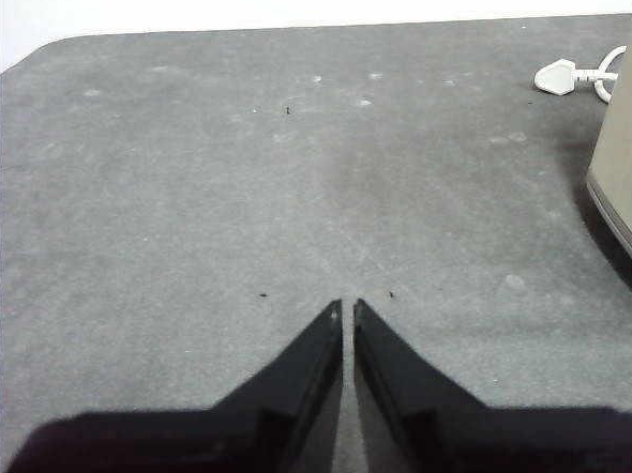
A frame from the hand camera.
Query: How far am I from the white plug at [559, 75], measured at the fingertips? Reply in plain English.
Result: Close to 44.3 cm.
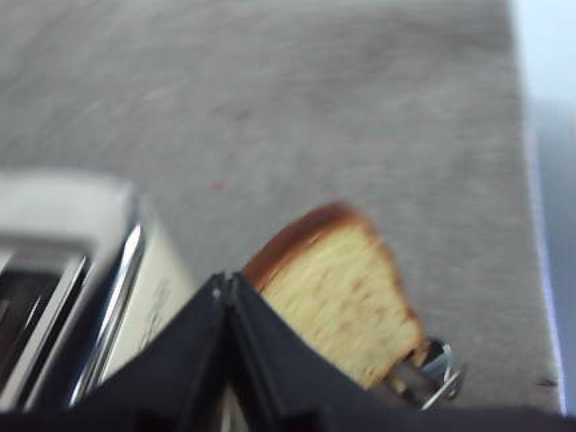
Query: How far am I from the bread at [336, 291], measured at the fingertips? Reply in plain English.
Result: Close to 20.7 cm.
